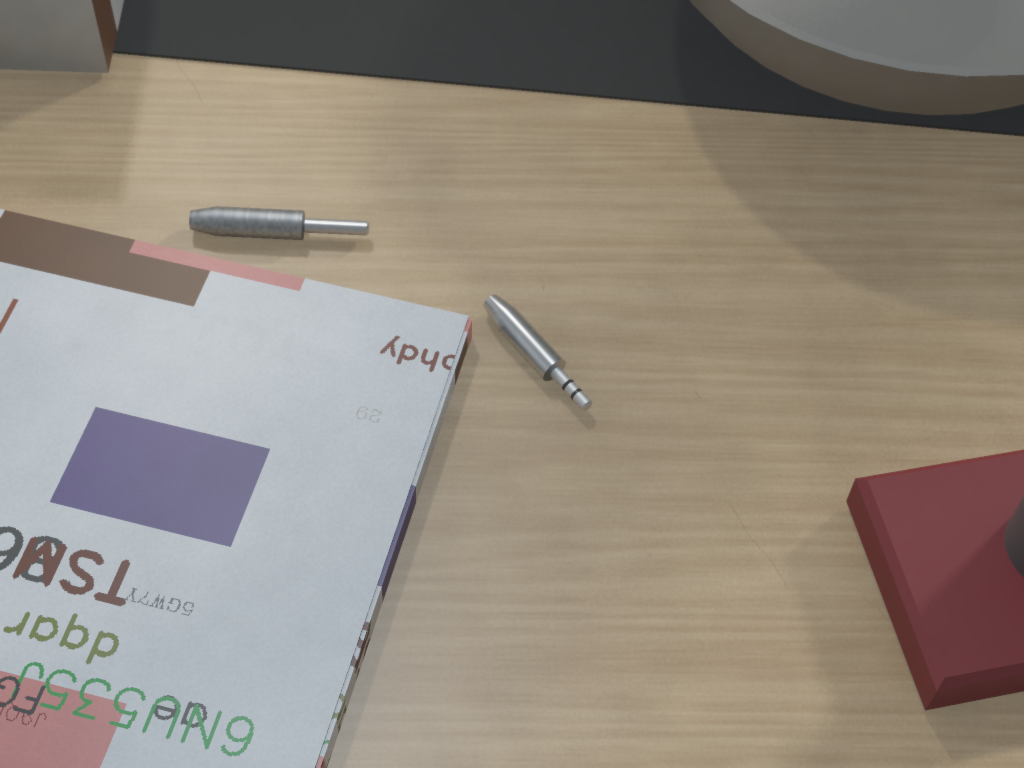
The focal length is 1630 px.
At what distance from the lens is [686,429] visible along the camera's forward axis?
42.0cm

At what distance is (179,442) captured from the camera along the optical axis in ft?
1.316

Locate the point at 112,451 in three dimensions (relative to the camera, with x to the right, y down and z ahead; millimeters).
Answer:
(-98, 16, 399)

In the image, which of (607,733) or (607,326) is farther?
(607,326)

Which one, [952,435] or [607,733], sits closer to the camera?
[607,733]

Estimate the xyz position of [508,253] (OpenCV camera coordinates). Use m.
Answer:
(-0.001, -0.036, 0.450)

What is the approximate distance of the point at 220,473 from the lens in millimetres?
397

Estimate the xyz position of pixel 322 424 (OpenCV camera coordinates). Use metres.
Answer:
(-0.047, 0.010, 0.406)

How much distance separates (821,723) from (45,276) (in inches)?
8.93

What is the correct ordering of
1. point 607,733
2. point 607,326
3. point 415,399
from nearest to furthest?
1. point 607,733
2. point 415,399
3. point 607,326

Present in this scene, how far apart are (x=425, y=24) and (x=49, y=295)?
0.482 ft

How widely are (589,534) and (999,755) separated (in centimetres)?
10.8

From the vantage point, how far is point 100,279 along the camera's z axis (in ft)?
1.405

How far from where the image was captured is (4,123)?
0.470 metres

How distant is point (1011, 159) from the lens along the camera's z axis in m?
0.477

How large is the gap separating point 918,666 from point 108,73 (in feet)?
0.935

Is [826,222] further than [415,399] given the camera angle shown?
Yes

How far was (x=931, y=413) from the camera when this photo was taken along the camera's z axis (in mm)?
425

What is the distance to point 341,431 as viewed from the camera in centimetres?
40.5

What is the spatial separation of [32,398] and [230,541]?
0.066 metres

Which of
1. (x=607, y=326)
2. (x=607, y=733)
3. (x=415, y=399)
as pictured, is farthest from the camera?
(x=607, y=326)

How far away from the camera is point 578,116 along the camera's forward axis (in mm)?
480

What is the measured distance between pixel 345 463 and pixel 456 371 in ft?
0.134
